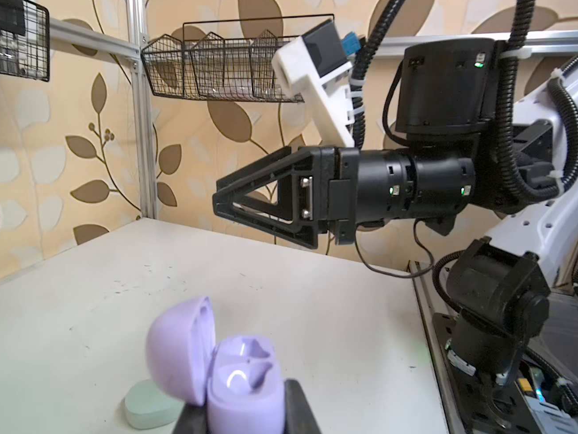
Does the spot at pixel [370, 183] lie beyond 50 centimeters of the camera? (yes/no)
no
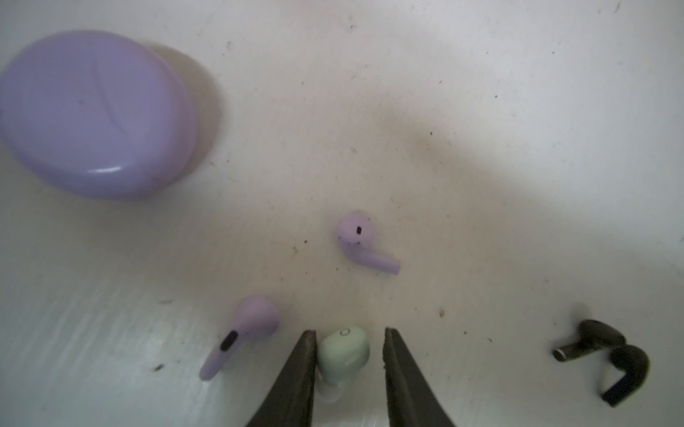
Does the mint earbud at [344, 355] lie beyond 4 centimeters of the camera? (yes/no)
yes
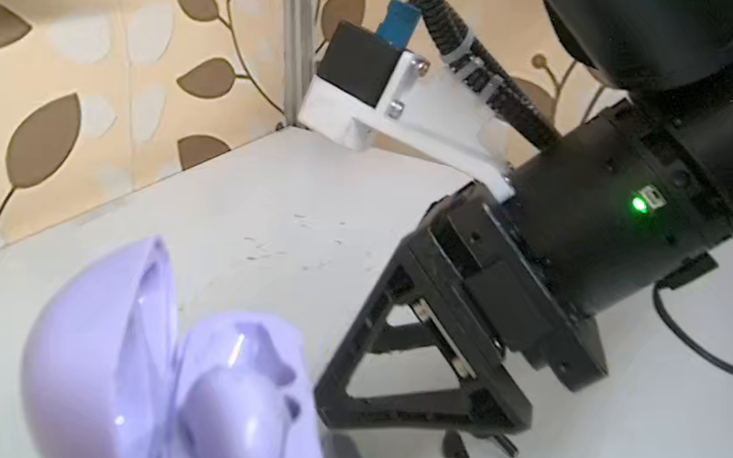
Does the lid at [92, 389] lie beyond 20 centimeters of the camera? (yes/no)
no
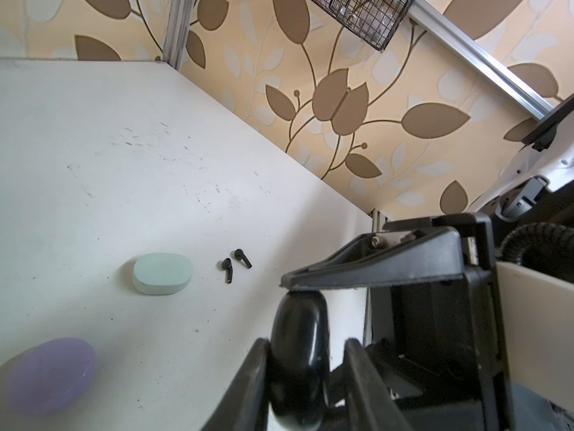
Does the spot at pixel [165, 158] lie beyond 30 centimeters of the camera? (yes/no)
yes
